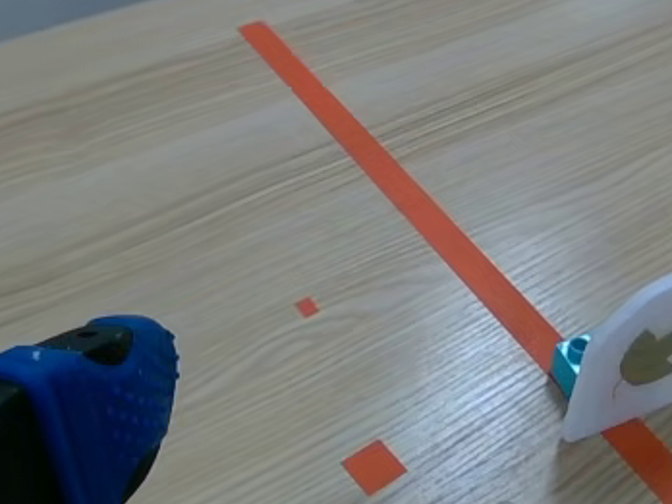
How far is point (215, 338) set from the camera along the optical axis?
360 mm

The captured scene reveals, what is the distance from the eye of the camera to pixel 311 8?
55.0 centimetres

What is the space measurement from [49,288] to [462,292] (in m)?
0.201

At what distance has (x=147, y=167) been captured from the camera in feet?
1.452

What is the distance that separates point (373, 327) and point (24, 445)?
278mm

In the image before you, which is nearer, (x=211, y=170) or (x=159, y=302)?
(x=159, y=302)

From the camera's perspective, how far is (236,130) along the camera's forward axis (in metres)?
0.462

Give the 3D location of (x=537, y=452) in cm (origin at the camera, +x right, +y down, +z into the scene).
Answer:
(8.6, 8.6, 31.2)

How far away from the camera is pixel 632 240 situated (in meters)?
0.392

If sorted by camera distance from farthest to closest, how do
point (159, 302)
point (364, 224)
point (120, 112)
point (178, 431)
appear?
point (120, 112) > point (364, 224) > point (159, 302) > point (178, 431)

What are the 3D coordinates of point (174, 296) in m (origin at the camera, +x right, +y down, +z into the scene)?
(-0.077, 0.022, 0.379)

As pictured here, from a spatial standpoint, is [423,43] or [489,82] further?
[423,43]

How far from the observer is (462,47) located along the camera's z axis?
1.695 ft

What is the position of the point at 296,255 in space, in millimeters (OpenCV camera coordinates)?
(-20, 3, 394)

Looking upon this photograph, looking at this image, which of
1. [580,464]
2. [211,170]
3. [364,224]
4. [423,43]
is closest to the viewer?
[580,464]

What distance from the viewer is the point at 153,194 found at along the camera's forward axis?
1.404 feet

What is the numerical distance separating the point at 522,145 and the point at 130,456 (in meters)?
0.379

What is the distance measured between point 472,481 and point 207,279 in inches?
6.51

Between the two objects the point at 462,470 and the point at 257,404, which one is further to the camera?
the point at 257,404

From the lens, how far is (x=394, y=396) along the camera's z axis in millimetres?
335

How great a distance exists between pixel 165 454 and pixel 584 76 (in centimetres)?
35.2

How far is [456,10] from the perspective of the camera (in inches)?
21.58

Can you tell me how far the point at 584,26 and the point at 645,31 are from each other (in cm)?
4.3
